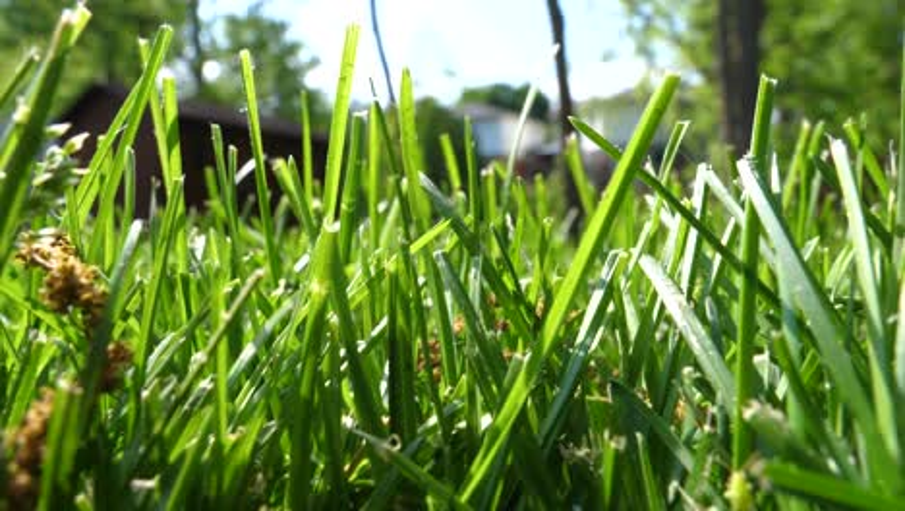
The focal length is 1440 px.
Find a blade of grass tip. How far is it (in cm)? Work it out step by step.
Pixel: (571, 283)
Edges: (467, 496), (671, 74)
Span in the image = √((671 - 467)² + (496 - 74)²) = 469 px
Real span ≈ 7.5 cm
Depth = focal length · real span / span in the image = 1440 · 7.5 / 469 = 23.0 cm
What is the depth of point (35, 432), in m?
0.216
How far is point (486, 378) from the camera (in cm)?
24.0
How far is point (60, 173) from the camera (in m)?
0.222
